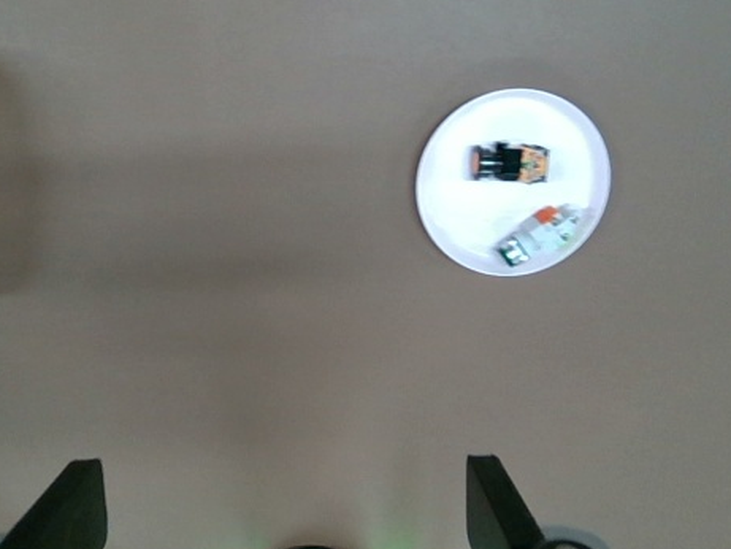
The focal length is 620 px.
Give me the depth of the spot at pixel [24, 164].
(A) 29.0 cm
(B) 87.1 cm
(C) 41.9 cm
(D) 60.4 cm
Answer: (D) 60.4 cm
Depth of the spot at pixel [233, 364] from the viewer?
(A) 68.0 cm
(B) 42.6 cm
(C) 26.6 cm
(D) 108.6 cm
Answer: (A) 68.0 cm
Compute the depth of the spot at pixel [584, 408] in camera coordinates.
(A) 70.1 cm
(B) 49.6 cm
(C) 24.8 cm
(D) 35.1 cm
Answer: (A) 70.1 cm
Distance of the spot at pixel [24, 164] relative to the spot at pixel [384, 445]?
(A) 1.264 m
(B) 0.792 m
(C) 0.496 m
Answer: (C) 0.496 m
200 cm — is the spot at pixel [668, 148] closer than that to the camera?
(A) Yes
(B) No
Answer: (A) Yes
